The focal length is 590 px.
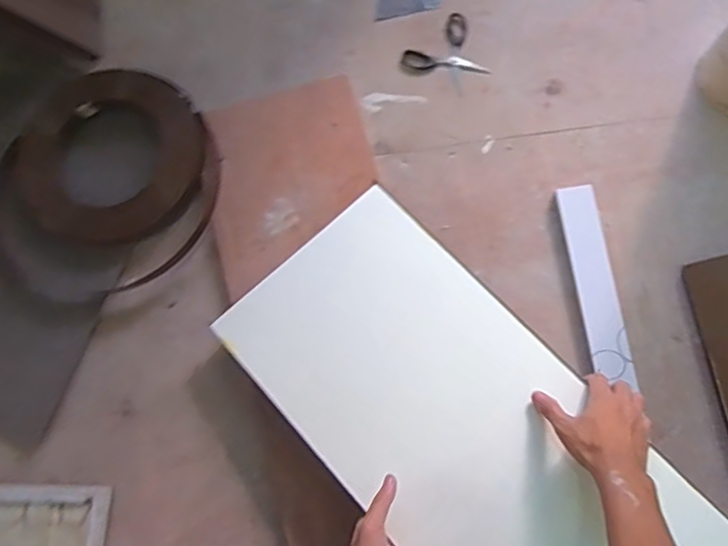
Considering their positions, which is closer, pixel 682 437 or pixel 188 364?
pixel 682 437

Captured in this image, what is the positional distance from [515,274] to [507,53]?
346mm

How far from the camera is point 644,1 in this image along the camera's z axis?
0.875 meters

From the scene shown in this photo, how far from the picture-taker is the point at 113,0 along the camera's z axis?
3.114 ft

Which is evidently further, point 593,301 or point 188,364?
point 188,364

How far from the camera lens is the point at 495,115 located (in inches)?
33.73

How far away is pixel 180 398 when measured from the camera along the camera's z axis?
862 mm

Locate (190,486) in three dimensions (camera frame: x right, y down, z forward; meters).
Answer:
(-0.222, 0.281, 0.832)

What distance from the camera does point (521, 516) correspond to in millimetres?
665

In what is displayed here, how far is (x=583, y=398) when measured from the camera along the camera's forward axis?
670 millimetres

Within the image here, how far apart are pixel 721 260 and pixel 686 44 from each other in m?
0.358

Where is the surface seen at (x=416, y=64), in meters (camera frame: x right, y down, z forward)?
(0.085, -0.321, 0.887)

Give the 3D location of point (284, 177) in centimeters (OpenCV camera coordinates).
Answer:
(-10.8, -13.8, 85.8)

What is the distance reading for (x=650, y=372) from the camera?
0.765 metres

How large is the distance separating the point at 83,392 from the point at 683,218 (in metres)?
0.873

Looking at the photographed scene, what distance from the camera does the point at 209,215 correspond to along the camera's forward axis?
86.8cm

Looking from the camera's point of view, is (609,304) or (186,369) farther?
(186,369)

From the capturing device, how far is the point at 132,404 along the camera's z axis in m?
0.868

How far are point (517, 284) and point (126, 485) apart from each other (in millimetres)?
589

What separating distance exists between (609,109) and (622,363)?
38.2 centimetres

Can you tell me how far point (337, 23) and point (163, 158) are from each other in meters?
0.332
